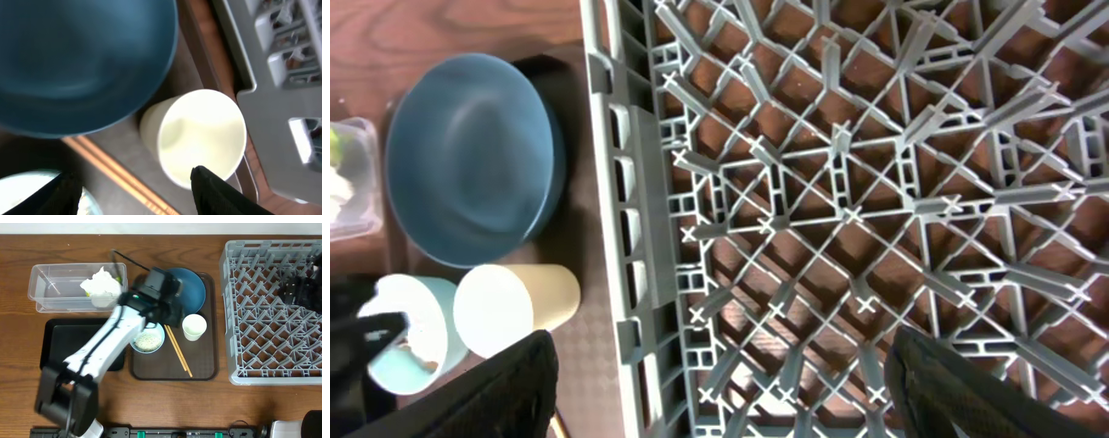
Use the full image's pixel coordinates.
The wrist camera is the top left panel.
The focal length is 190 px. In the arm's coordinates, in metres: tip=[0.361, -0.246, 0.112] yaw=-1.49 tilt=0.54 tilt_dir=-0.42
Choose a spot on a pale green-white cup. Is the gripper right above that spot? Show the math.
Pale green-white cup: pixel (200, 134)
Going straight down, the gripper lands at: (103, 140)
Gap right in the image ≈ 0.089 m
Gap up in the image ≈ 0.009 m
Image right, in the arm's axes = (cos(yaw), sin(yaw)) = (cos(-1.49), sin(-1.49)) = (0.081, -0.997)
Image up, in the arm's axes = (-sin(yaw), cos(yaw)) = (0.997, 0.081)
Move = gap right × image right + gap up × image up = 0.089 × (0.081, -0.997) + 0.009 × (0.997, 0.081) = (0.016, -0.088) m
Target = tip + move = (0.361, -0.246) + (0.016, -0.088) = (0.377, -0.334) m
Distance to move = √(0.016² + (-0.088)²) = 0.089 m
Lined up (within 0.02 m)? 0.089 ≥ 0.02, so no
